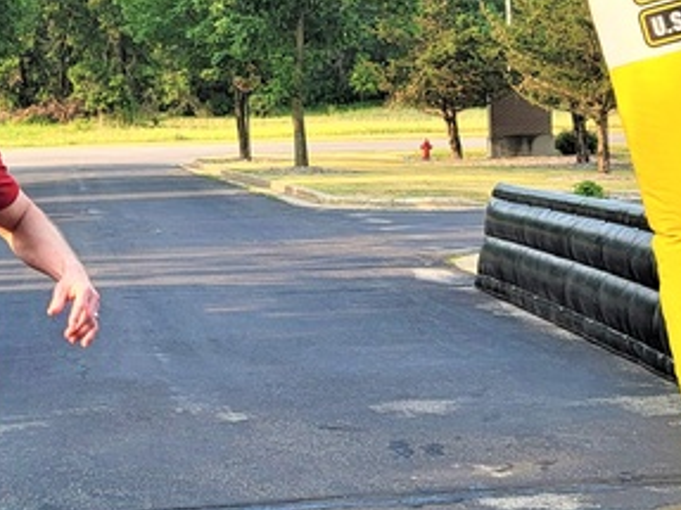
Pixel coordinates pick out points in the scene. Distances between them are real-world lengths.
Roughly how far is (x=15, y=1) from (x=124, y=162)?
10.6m

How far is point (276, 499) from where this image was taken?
6897 millimetres

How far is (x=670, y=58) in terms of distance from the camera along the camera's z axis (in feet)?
28.2

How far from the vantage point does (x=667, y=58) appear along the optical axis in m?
8.59

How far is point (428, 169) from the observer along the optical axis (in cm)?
3893

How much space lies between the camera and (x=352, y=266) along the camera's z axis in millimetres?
17217

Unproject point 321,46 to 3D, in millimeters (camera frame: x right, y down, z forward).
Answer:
(-515, -5443, 41842)

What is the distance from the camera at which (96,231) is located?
23.4 m

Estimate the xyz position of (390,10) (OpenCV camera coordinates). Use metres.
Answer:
(1.28, -6.42, 42.27)

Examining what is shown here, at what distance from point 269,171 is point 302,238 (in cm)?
1921

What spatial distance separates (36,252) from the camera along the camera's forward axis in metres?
3.94

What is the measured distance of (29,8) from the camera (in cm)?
4324

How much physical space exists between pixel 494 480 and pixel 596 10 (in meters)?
2.98

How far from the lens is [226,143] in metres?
64.4

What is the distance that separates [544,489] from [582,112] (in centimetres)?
3009

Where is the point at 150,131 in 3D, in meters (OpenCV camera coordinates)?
(-9.14, -5.93, 76.68)
